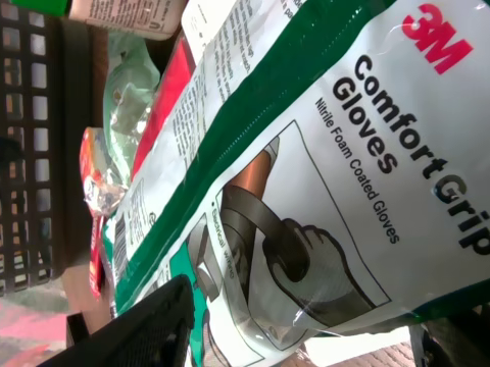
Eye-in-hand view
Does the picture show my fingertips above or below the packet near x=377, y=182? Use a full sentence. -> In the picture, the fingertips are below the packet near x=377, y=182.
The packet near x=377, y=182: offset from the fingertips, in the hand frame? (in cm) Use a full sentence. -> In the tool frame, the packet near x=377, y=182 is offset from the fingertips by 2 cm to the right, 4 cm up and 1 cm back.
